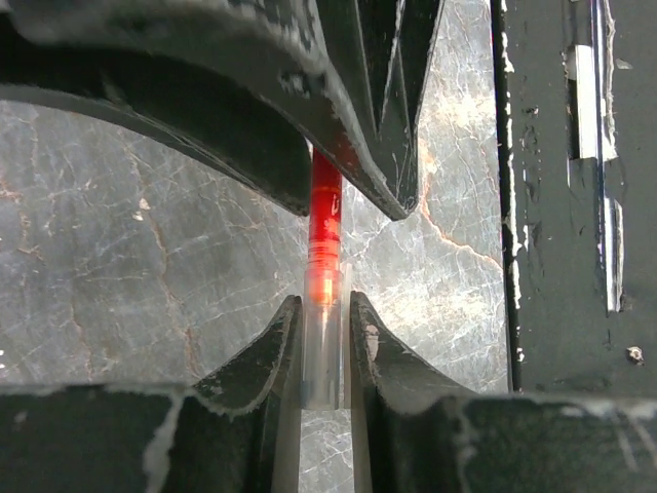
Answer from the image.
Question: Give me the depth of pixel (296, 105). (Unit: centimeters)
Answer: Around 8.8 centimeters.

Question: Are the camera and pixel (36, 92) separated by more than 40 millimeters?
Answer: Yes.

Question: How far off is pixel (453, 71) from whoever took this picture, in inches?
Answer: Around 10.4 inches.

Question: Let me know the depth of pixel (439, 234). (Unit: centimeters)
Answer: Around 26.6 centimeters.

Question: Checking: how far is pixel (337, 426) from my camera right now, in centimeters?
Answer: Around 26.4 centimeters.

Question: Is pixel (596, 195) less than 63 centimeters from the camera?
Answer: Yes.

